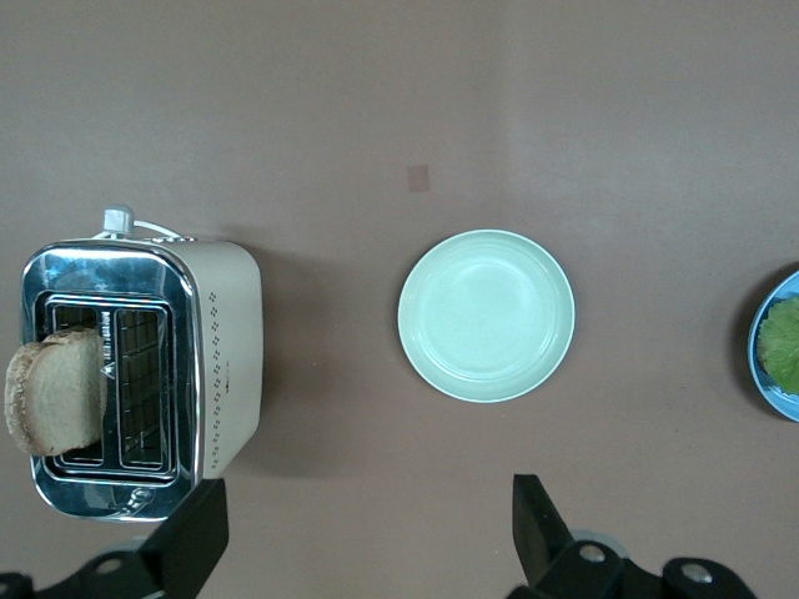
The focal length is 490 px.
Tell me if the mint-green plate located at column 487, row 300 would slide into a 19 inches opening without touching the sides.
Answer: yes
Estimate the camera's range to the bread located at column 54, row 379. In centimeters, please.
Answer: 38.2 centimeters
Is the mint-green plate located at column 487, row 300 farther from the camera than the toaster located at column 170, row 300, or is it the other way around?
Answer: the mint-green plate
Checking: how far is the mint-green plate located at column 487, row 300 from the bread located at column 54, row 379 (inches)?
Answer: 16.6 inches
